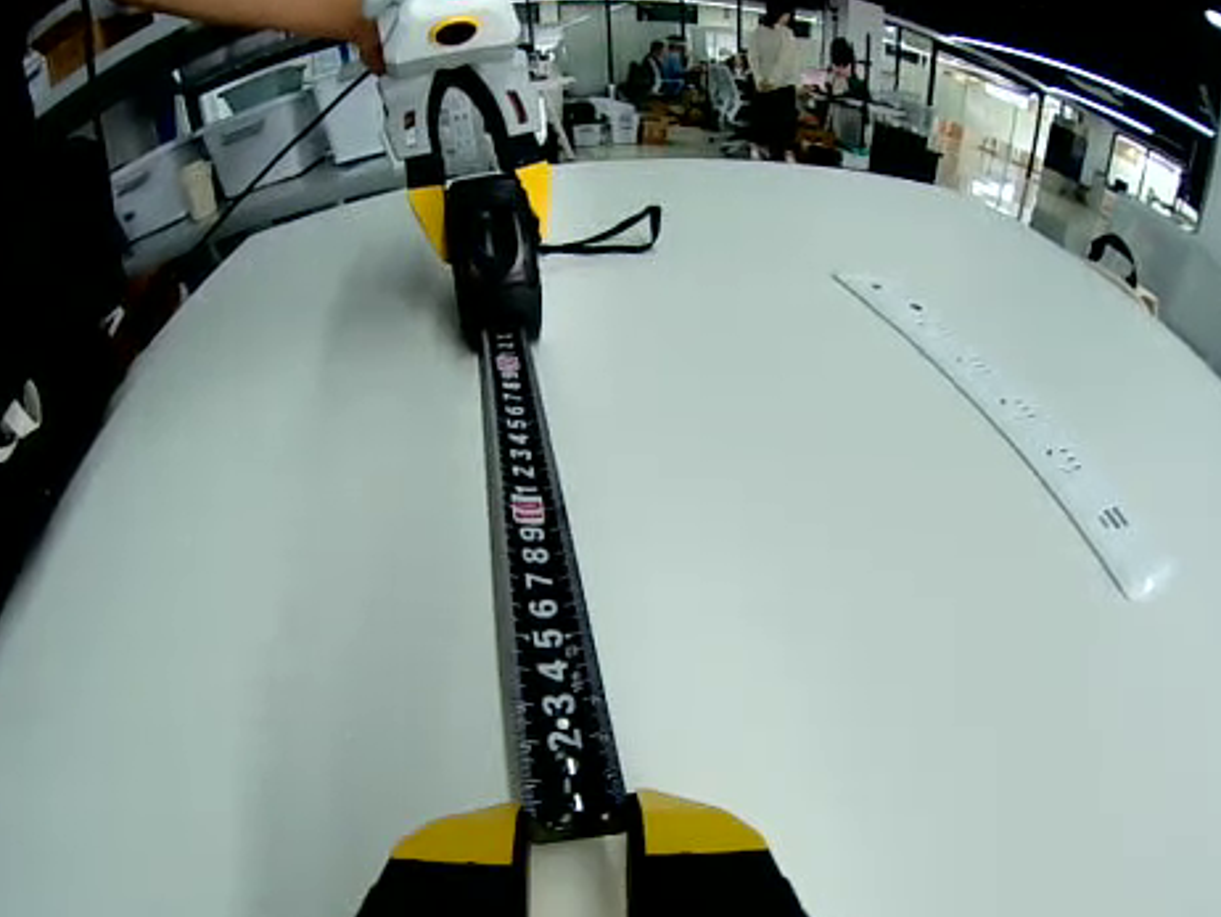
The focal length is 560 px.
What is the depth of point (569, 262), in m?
0.36
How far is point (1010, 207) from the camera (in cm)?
339.4
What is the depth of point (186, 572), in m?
0.19
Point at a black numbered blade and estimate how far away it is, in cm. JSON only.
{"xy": [569, 783], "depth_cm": 12.3}
